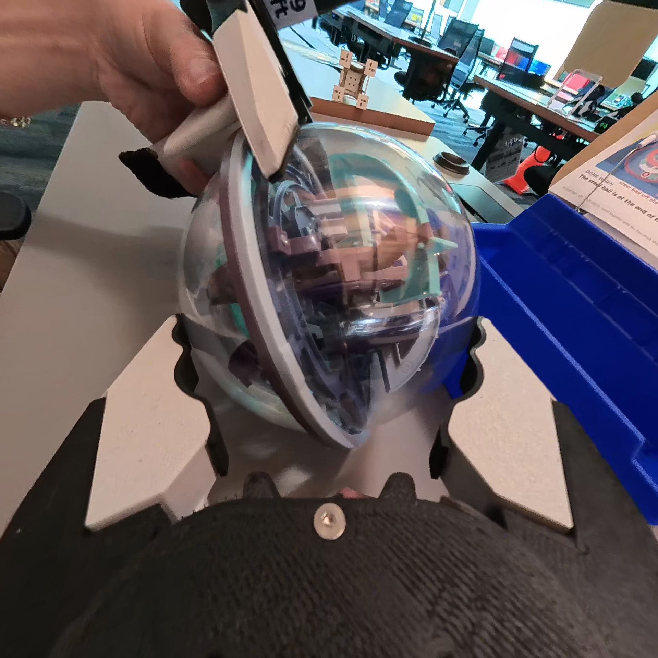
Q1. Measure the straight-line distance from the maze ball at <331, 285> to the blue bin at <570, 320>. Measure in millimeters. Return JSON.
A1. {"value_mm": 347}

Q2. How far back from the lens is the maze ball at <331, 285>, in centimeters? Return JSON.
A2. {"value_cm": 9.2}

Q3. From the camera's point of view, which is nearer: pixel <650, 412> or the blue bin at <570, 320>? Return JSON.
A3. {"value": "pixel <650, 412>"}

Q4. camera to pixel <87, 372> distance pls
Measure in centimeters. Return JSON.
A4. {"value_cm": 17.7}

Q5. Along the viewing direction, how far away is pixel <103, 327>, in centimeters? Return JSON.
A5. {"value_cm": 19.8}

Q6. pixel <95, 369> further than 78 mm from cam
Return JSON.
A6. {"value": true}

